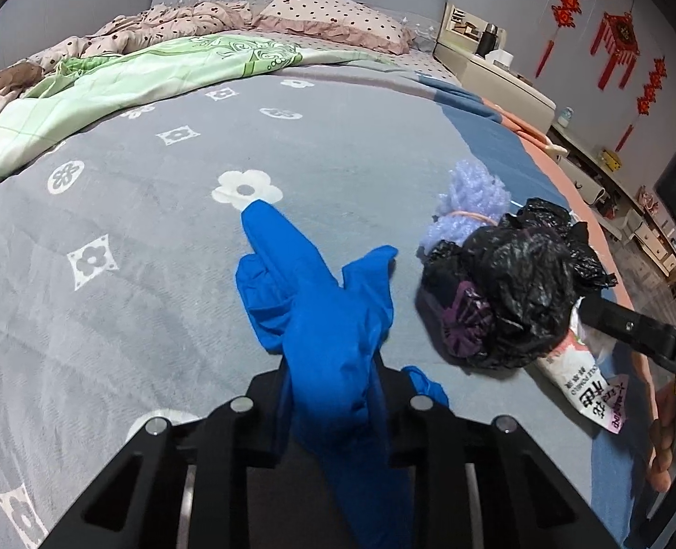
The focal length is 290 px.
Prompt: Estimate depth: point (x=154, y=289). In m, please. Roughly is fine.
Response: 0.12

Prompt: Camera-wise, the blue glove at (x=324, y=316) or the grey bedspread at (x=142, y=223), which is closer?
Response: blue glove

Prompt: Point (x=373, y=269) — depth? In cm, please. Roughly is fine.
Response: 14

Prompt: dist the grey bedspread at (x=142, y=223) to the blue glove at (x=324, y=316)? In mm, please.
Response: 131

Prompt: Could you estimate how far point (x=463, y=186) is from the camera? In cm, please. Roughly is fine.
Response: 16

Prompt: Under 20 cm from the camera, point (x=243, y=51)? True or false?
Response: False

